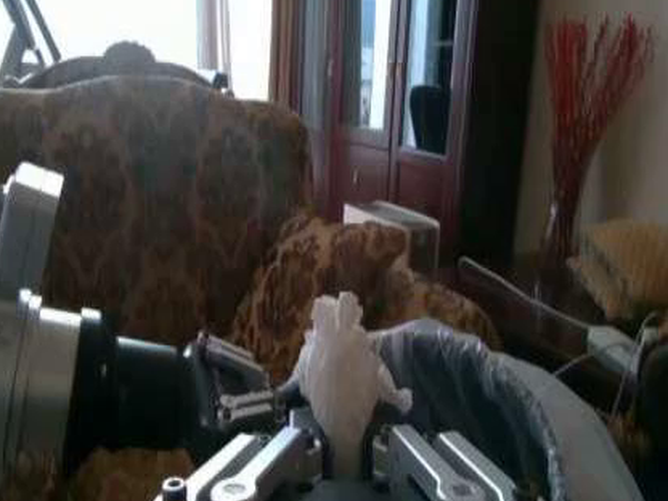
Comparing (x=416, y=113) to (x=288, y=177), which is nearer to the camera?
(x=288, y=177)

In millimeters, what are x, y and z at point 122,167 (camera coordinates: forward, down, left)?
(1288, -157, 535)

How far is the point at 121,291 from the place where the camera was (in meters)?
1.27

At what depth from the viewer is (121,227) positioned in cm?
127.5

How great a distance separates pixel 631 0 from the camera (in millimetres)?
2136

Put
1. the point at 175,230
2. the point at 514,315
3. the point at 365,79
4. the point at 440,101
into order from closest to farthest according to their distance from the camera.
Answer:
the point at 175,230 → the point at 514,315 → the point at 440,101 → the point at 365,79

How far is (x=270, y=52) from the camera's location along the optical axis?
3506mm

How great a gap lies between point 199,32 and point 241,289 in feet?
7.31

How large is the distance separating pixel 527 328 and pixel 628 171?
2.959 feet

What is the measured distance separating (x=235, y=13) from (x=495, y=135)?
1.84 meters

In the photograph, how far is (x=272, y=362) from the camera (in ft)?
3.96

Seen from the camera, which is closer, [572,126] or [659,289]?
[659,289]

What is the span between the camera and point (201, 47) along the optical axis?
10.807ft

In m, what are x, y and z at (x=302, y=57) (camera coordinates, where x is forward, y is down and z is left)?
(3.469, -0.968, 0.212)

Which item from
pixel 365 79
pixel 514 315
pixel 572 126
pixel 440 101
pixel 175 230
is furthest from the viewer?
pixel 365 79

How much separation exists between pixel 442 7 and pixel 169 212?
1.65 metres

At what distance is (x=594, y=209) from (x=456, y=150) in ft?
2.00

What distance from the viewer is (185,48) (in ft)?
10.62

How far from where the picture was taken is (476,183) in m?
2.44

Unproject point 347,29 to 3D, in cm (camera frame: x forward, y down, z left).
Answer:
(302.8, -96.0, -7.6)

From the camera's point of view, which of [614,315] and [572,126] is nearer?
[614,315]

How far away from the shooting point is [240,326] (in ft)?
4.44

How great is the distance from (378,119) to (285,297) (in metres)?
1.74
